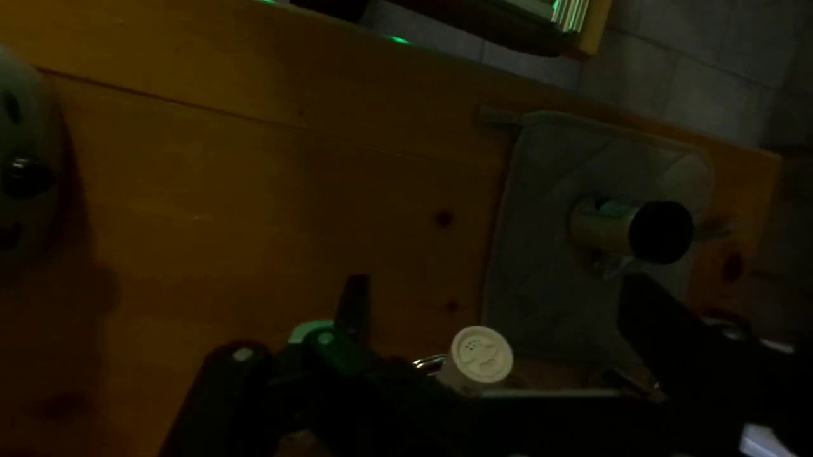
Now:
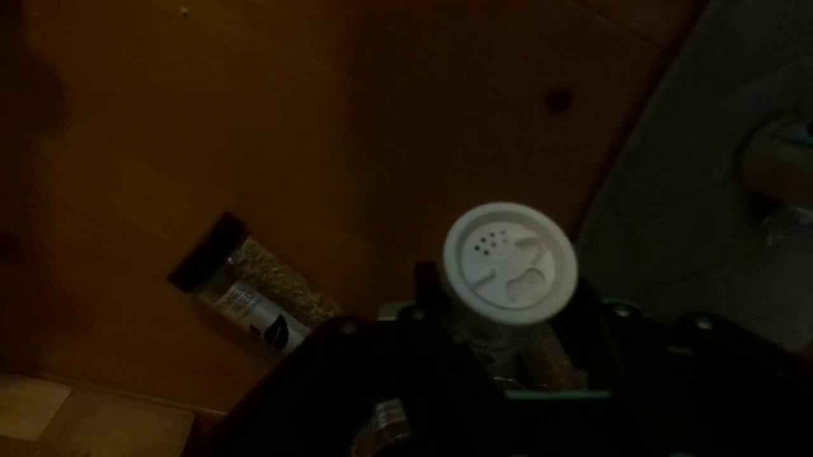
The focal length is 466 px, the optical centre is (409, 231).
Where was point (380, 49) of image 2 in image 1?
[322, 213]
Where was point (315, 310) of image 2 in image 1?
hidden
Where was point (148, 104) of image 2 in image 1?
[175, 279]
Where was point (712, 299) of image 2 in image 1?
[591, 326]
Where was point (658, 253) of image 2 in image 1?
[541, 302]
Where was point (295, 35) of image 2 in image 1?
[267, 216]
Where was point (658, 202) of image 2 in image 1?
[528, 268]
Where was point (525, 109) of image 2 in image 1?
[423, 228]
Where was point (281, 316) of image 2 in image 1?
hidden
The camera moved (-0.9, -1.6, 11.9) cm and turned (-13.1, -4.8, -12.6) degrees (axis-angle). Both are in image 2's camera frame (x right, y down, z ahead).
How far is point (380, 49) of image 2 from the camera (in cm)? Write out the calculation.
In image 1: (322, 213)
Lens distortion: small
Corrected for the turn = (322, 213) rotated by (13.1, 4.8, 12.6) degrees = (377, 90)
Disparity in y = 90 - 49 = 41 px
Pixels from centre = 90 - 231 = -141 px
Depth = (focal length × move down - pixels from centre × move ahead) / disparity = (466 × (-1.6) - (-141) × 11.9) / 41 = (-745.6 - (-1677.9)) / 41 = 932.3 / 41 = 22.7 cm
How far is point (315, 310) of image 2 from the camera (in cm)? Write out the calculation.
In image 1: hidden, so can't triangulate
Depth ≈ 24.8 cm
